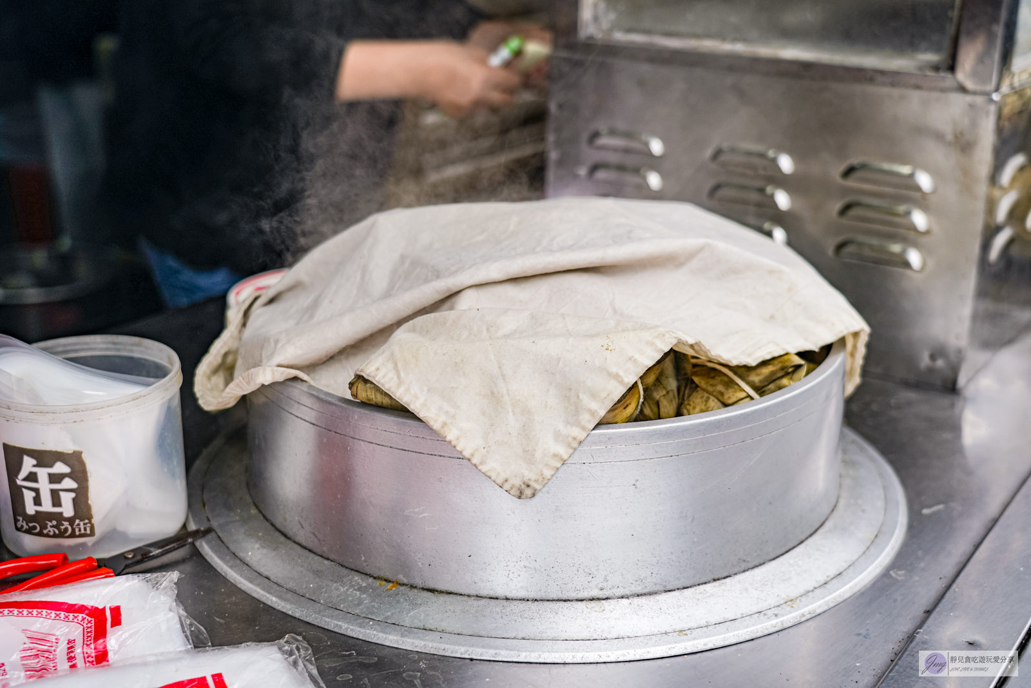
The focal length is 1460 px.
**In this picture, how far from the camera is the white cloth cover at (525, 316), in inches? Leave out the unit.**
40.2

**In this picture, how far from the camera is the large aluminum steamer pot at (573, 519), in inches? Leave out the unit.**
38.9

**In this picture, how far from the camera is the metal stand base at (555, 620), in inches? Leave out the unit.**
39.5

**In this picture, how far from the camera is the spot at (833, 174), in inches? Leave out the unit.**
54.6

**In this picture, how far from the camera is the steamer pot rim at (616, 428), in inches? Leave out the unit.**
38.4

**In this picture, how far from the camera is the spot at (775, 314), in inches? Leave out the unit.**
42.9

